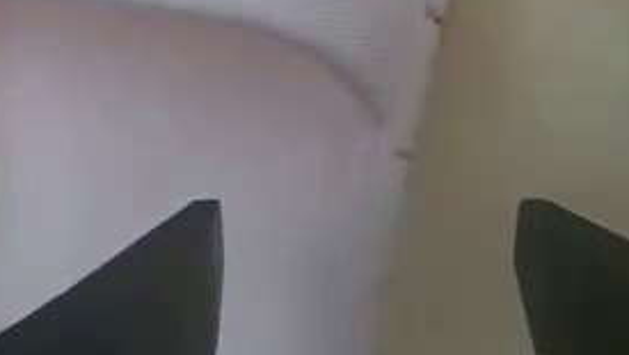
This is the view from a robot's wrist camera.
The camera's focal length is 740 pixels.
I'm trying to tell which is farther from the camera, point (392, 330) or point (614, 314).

point (392, 330)

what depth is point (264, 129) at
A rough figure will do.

about 13 cm

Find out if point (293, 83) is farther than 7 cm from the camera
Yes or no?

yes

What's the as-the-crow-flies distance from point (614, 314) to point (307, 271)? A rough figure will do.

about 7 cm

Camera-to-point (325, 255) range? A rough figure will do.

about 14 cm

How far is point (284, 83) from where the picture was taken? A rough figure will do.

about 13 cm

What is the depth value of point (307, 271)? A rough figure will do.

about 14 cm

